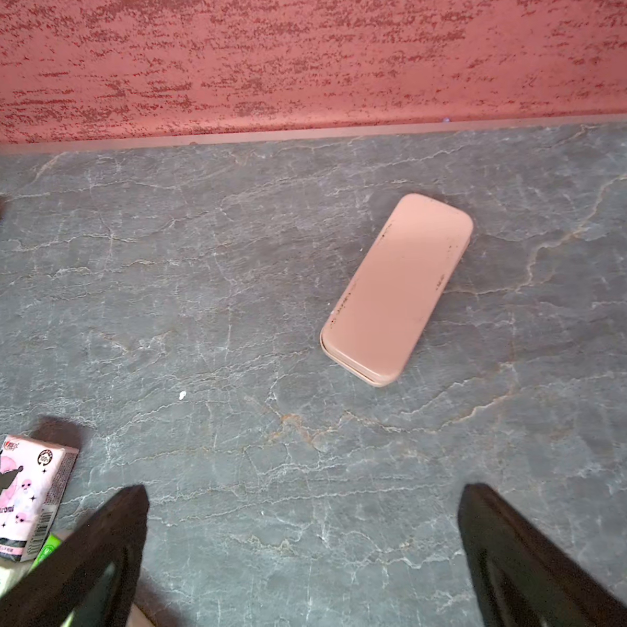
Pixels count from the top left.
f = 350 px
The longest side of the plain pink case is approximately 6.4 inches.
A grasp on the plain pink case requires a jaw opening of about 2.7 inches.
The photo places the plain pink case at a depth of 11.1 inches.
